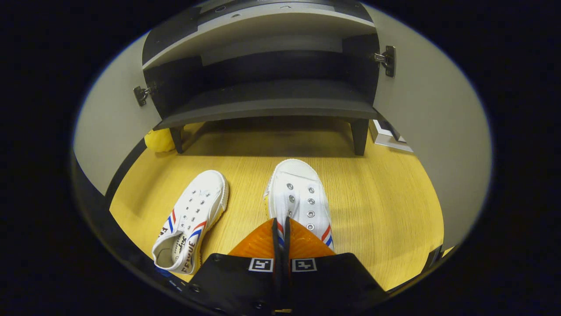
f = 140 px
Check whether the distance from the camera to the surface at (329,76) exceeds 240 mm.
1. No 2. Yes
=> 2.
Camera distance of the surface at (283,109)?
1. 191 mm 2. 395 mm 3. 92 mm
=> 1.
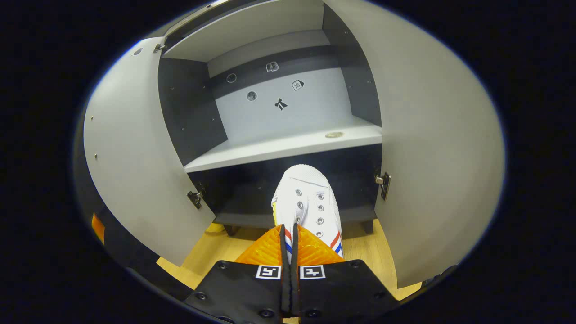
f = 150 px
Check whether the distance from the camera to the surface at (232,82) exceeds 200 mm.
1. No 2. Yes
=> 2.
Camera distance of the surface at (361,189)?
1. 254 mm 2. 363 mm
=> 2.
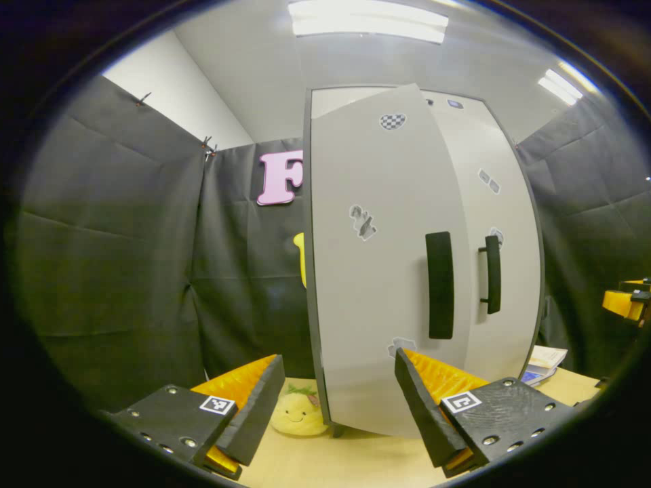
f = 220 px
Check whether the distance from the camera to the surface at (243,152) exceeds 500 mm.
1. Yes 2. No
=> 1.
Camera distance of the surface at (174,312)?
1. 366 mm 2. 1541 mm 3. 751 mm
=> 3.
